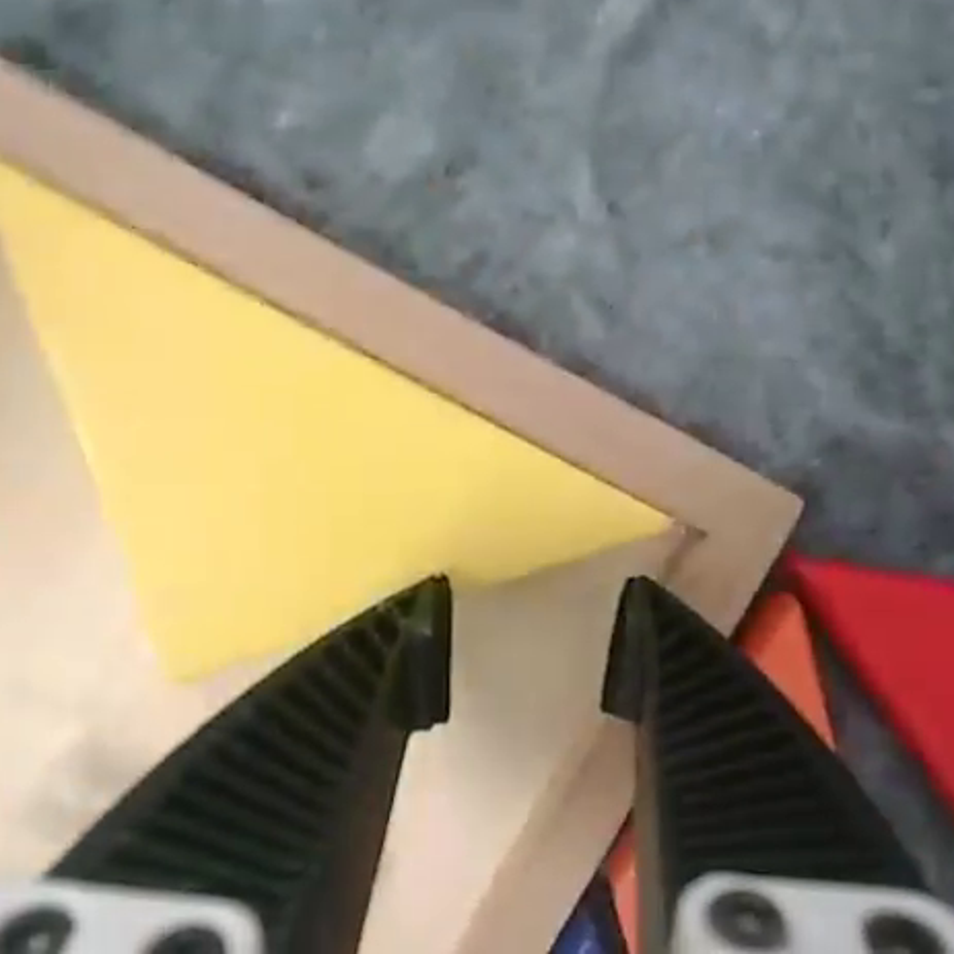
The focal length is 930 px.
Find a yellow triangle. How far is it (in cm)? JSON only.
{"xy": [270, 462], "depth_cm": 11.6}
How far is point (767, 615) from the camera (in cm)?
12.5
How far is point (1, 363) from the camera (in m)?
0.116
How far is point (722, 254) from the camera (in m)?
0.123
